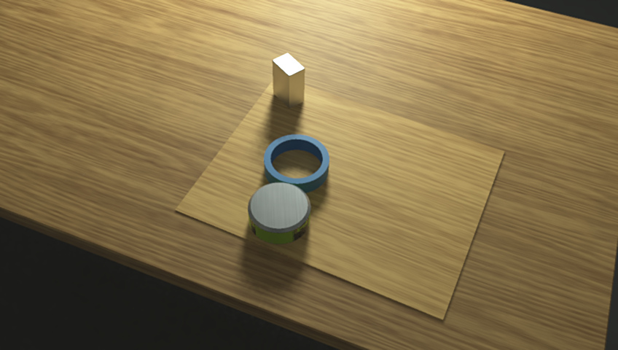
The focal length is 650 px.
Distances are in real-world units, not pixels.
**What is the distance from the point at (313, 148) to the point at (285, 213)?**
~6 inches

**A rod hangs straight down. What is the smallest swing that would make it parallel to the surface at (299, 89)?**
~0°

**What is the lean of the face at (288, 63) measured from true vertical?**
~90°

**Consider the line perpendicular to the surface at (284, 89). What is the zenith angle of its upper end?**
~90°

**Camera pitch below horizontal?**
~50°

